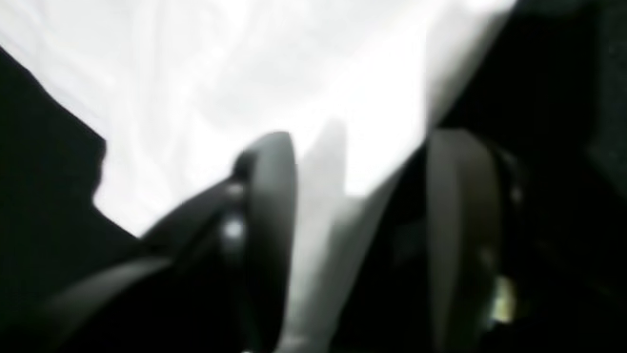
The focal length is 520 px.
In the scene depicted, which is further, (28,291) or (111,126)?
(28,291)

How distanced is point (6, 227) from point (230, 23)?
0.193m

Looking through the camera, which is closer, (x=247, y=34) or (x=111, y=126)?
(x=247, y=34)

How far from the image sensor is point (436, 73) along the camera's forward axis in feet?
0.388

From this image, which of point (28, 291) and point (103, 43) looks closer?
point (103, 43)

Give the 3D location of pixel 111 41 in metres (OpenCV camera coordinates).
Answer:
(-0.069, -0.047, 0.193)

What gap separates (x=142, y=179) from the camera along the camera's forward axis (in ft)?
0.662

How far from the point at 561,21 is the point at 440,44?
2.9 centimetres

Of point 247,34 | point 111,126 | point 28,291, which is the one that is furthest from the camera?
point 28,291

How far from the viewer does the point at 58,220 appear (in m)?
0.249

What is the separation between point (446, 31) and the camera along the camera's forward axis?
0.116 meters

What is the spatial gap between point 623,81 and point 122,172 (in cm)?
17.4

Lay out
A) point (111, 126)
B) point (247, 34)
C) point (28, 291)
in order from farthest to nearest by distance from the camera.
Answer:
1. point (28, 291)
2. point (111, 126)
3. point (247, 34)

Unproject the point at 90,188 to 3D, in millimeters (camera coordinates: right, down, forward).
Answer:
(-92, 5, 227)

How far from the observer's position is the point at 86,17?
7.80 inches

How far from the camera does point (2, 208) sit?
275 mm

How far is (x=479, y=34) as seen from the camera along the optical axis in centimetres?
11.4

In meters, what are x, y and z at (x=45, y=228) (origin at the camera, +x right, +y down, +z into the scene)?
(-0.125, 0.025, 0.258)

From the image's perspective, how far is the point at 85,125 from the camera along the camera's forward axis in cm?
21.6

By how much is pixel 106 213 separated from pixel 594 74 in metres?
0.189

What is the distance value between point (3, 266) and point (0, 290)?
0.059 ft

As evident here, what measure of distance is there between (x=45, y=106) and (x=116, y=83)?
0.051m

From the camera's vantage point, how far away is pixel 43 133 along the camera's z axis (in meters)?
0.236
